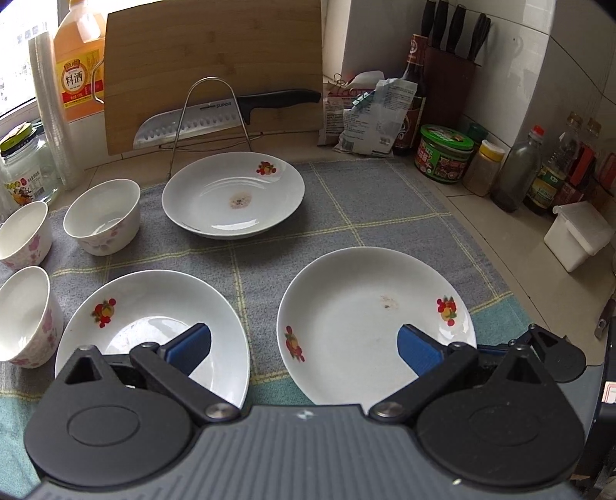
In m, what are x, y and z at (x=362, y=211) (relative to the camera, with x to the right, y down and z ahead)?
(0.079, -0.063, 0.382)

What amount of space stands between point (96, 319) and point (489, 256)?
487 mm

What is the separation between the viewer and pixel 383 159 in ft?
1.61

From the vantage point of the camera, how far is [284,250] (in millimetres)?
322

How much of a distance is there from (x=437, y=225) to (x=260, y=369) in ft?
1.01

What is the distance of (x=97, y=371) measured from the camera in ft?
0.22

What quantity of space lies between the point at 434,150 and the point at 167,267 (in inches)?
17.69

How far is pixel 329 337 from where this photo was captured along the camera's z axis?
25.0cm

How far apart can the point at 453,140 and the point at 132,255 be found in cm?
52.5

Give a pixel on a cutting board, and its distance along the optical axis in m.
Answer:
[211,66], 0.346 m

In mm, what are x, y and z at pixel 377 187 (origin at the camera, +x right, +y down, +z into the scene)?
(113, -109, 427)

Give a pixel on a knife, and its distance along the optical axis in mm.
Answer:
(216, 119), 379 mm

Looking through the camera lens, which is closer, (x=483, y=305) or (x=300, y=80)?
(x=483, y=305)

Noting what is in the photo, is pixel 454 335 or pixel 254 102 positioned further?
pixel 254 102

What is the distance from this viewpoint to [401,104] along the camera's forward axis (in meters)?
0.43

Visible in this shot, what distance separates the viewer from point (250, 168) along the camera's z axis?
1.323ft

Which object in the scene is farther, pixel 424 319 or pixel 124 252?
pixel 124 252

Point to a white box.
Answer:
[578,234]

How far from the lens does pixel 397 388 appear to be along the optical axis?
22.1cm

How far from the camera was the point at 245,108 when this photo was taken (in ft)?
1.25
